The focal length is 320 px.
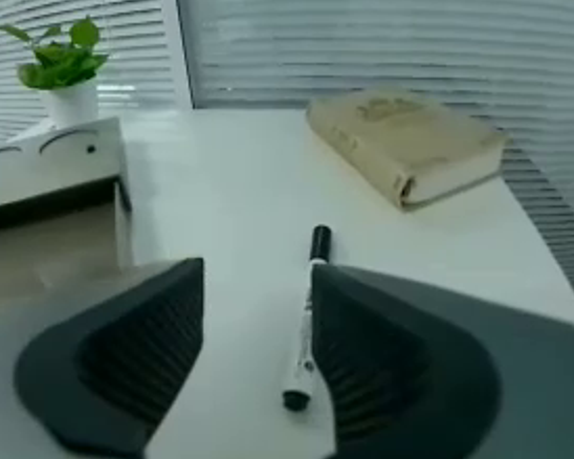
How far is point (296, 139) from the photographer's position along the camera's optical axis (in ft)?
1.42

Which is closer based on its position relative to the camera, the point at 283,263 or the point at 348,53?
the point at 283,263

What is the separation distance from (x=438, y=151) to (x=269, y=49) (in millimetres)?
328

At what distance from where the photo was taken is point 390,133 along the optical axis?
0.34 meters

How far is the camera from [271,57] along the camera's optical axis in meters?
0.47

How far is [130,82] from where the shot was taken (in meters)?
0.53

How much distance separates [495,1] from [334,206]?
1.375 ft

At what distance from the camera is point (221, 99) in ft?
1.75

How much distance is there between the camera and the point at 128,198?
0.32 m

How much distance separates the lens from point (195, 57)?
486 mm

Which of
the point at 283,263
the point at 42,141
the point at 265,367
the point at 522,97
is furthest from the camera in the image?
the point at 522,97

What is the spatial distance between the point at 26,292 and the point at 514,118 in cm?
71.9

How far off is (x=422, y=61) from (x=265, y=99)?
0.28 meters

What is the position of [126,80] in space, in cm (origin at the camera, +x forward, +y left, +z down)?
(53.3, 32.4, -27.8)

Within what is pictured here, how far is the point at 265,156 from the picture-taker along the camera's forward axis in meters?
0.40

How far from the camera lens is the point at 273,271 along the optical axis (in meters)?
0.27

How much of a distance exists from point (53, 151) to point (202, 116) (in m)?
0.26

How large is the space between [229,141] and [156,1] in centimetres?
29.6

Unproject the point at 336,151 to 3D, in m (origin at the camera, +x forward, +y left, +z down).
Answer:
(0.400, -0.065, -0.097)

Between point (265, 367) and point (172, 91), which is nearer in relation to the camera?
point (265, 367)

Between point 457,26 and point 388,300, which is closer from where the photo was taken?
point 388,300

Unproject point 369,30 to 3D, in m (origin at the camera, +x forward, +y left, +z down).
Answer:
(0.417, -0.137, -0.301)

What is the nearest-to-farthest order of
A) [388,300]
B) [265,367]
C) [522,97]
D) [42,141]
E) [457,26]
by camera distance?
1. [388,300]
2. [265,367]
3. [42,141]
4. [457,26]
5. [522,97]
